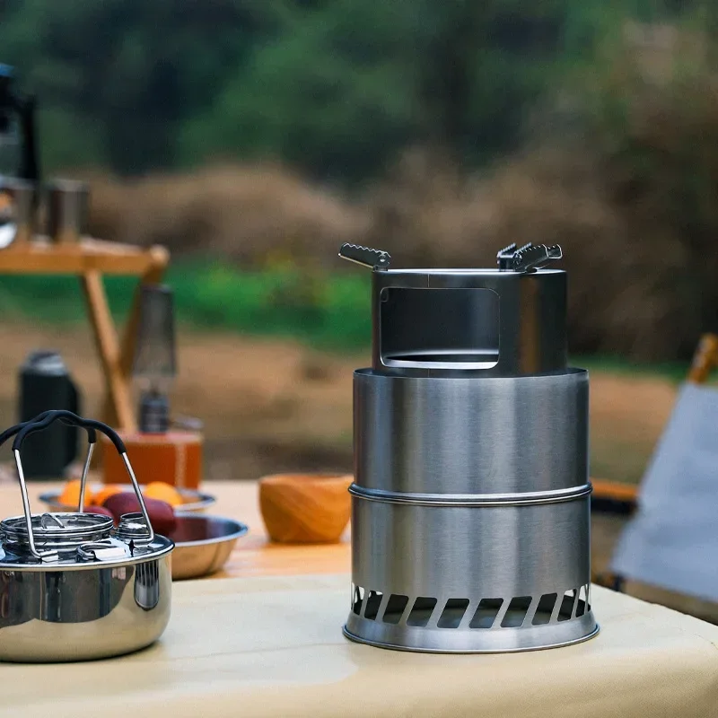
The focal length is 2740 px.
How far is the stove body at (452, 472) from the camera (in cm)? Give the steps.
Edge pixels: (511, 244), (514, 651)
Physical size ≈ 20.3 cm
Apparent size = sqrt((514 - 511)^2 + (651 - 244)^2) = 407 px
Depth = focal length * physical size / apparent size = 2740 * 20.3 / 407 = 136.7 cm
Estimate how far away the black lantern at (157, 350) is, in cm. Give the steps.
Edge pixels: (154, 285), (154, 434)
Physical size ≈ 11.6 cm
Apparent size = 434 - 285 = 149 px
Depth = focal length * physical size / apparent size = 2740 * 11.6 / 149 = 213.3 cm
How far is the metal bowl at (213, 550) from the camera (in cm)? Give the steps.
Edge pixels: (171, 535), (246, 535)
Physical size ≈ 4.4 cm
Apparent size = 246 - 171 = 75 px
Depth = focal length * physical size / apparent size = 2740 * 4.4 / 75 = 160.7 cm
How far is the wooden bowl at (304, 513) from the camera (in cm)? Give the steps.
Edge pixels: (259, 508), (351, 508)
Physical size ≈ 5.8 cm
Apparent size = 351 - 259 = 92 px
Depth = focal length * physical size / apparent size = 2740 * 5.8 / 92 = 172.7 cm
